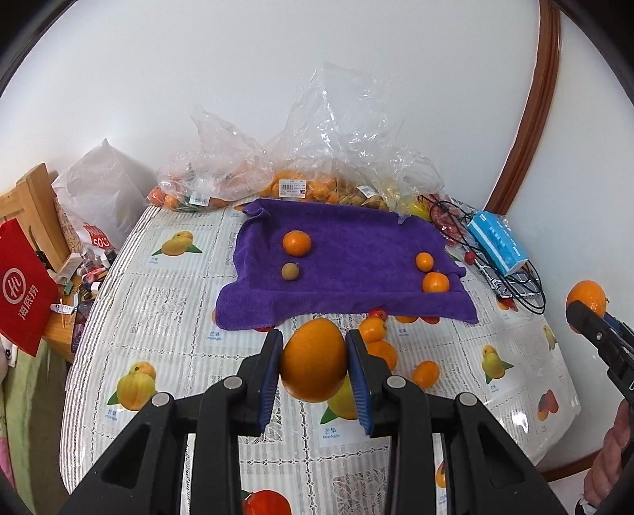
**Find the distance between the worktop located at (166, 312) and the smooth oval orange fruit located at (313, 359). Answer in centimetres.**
26

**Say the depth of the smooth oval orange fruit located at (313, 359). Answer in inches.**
4

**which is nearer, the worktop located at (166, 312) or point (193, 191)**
worktop located at (166, 312)

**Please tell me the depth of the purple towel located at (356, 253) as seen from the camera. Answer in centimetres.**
40

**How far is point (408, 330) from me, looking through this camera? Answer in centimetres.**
32

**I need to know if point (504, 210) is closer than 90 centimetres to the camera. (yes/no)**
yes

